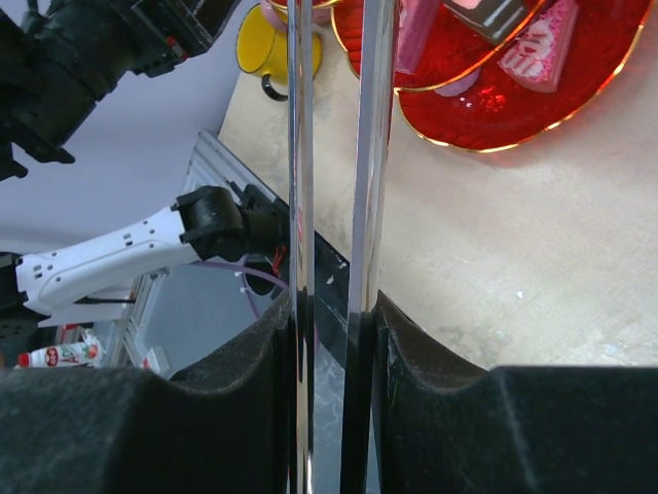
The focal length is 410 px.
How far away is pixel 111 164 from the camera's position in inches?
27.69

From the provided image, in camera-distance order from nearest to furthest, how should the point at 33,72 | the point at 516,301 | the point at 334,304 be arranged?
the point at 33,72
the point at 516,301
the point at 334,304

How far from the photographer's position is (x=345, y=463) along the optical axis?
0.368ft

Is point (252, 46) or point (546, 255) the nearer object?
point (546, 255)

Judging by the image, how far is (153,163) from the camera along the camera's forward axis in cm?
75.0

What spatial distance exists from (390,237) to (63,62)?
344 millimetres

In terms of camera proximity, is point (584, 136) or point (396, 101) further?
point (396, 101)

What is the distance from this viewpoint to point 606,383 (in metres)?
0.034

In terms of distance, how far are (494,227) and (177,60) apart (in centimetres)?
32.1

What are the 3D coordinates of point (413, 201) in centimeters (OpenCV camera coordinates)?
(8.8, -5.8, 45.7)

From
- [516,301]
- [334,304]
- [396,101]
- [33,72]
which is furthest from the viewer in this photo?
[334,304]

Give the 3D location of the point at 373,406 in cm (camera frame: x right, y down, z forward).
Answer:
(1.0, 4.1, 10.7)

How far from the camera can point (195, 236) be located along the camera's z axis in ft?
1.578

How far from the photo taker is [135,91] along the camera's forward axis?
0.653m

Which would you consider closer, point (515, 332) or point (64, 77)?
point (64, 77)

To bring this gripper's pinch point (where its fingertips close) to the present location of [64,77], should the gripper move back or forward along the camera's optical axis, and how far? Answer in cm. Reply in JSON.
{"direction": "forward", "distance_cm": 13.7}

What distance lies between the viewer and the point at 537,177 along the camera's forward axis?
0.368 m

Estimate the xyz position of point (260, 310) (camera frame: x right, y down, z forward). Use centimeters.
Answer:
(-11.8, 9.0, 63.2)

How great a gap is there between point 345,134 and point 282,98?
3.94 inches

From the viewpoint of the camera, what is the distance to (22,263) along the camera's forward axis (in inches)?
17.98

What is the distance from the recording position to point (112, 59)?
306mm

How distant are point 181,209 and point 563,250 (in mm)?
421

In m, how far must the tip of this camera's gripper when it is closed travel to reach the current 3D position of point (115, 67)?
0.284

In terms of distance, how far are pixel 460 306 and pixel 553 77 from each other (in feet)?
0.741

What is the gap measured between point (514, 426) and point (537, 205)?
381 millimetres

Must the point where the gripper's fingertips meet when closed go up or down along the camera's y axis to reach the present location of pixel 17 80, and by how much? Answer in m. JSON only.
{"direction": "up", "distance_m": 0.129}

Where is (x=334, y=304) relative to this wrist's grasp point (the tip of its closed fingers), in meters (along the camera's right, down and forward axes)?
(0.000, 0.052, 0.381)
